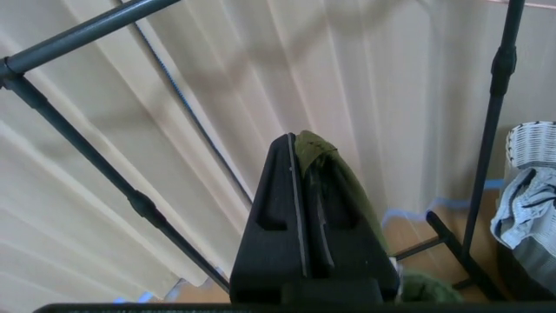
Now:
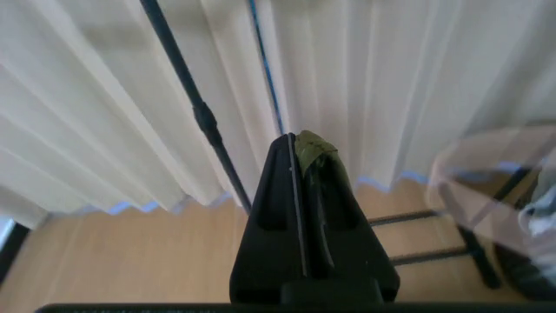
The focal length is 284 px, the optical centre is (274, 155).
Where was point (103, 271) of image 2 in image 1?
out of view
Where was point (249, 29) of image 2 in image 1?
[184, 115]
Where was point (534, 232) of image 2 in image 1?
[511, 244]
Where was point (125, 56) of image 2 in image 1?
[84, 161]
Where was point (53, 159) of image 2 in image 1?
[37, 270]
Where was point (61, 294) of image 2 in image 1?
out of view
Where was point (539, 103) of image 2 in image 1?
[478, 116]
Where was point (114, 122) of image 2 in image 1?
[89, 221]
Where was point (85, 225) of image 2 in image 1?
out of view
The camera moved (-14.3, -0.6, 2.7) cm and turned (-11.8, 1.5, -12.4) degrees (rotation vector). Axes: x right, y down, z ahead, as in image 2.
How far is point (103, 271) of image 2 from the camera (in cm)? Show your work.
In image 1: out of view, so can't triangulate
Depth by eye ≈ 121.6 cm
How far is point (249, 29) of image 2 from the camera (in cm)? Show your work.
In image 1: (184, 115)
Lens distortion: small
Without the rotation = (184, 115) rotated by (11.8, -1.5, 12.4) degrees = (188, 31)
Parallax in x = 188 - 249 = -61 px
Pixels from centre = 188 - 274 = -86 px
Depth = (focal length * move right - pixels from centre * move ahead) / parallax = (284 * (-14.3) - (-86) * 2.7) / (-61) = (-4061.2 - (-232.2)) / (-61) = -3829 / (-61) = 62.8 cm
